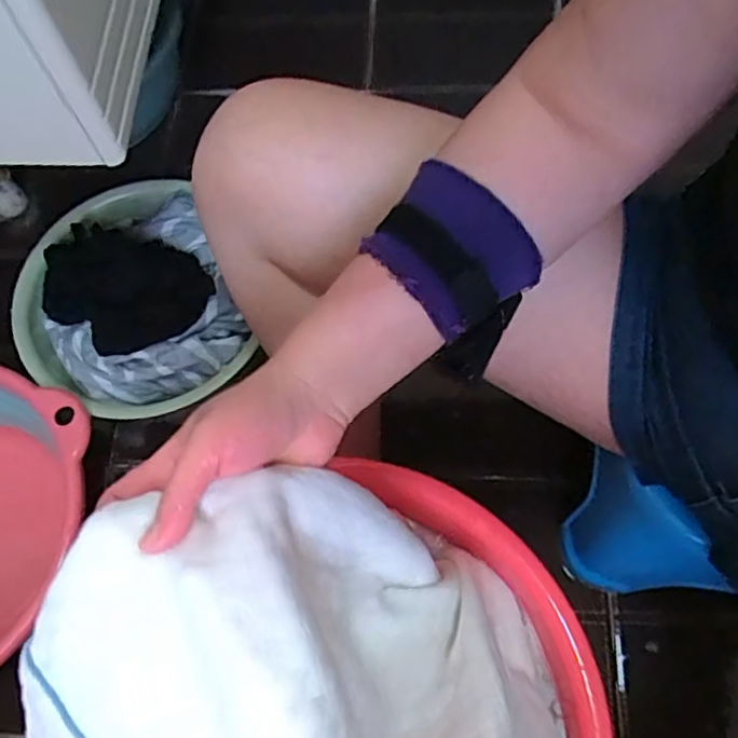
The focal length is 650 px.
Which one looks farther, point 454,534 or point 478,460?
point 478,460

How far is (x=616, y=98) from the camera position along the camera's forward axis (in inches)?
12.42

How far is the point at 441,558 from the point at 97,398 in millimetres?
451

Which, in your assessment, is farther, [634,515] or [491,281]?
[634,515]

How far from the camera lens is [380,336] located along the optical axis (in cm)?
35.0

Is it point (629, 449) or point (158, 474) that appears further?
point (629, 449)

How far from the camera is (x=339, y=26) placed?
1.086 meters

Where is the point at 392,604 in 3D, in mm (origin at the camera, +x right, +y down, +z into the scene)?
(15, 151, 414)

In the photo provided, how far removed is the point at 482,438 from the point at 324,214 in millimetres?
441

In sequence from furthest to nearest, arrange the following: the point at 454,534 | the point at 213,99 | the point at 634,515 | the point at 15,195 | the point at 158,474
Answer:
1. the point at 213,99
2. the point at 15,195
3. the point at 634,515
4. the point at 454,534
5. the point at 158,474

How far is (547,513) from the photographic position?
79.8 centimetres

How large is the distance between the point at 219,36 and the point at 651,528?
918 millimetres

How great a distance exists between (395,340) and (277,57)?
880 mm

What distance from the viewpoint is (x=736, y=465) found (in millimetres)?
403

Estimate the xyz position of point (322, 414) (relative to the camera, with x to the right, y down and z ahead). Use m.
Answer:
(-0.025, 0.025, 0.351)

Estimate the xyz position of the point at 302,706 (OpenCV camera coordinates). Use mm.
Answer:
(-29, 149, 286)

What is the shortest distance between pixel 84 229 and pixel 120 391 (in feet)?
0.683

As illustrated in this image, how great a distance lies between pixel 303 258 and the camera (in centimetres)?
46.1

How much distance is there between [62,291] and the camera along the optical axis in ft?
2.400

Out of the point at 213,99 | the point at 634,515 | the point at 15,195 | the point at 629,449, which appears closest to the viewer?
the point at 629,449

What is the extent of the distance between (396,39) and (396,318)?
0.870 metres

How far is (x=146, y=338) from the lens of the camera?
2.349 feet

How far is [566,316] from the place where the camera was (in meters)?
0.480
